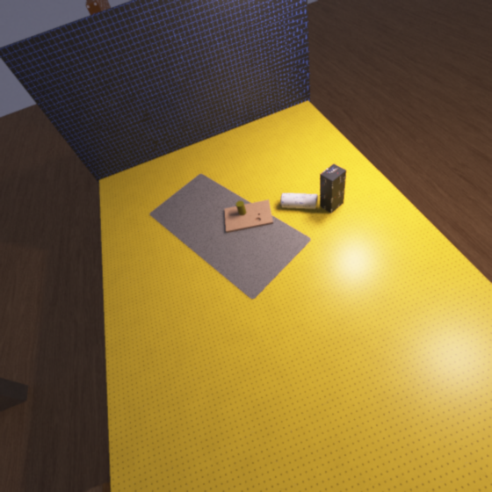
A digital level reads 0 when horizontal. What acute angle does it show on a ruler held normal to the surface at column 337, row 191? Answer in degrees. 0°.
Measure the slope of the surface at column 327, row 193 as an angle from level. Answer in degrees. 90°.
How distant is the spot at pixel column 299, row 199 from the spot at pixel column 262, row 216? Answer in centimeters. 14.8 centimeters.
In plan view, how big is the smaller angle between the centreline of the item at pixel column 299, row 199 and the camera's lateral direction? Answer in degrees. 14°.
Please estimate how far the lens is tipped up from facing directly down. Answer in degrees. 38°.
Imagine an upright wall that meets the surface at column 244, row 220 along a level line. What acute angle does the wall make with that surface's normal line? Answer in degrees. 1°.
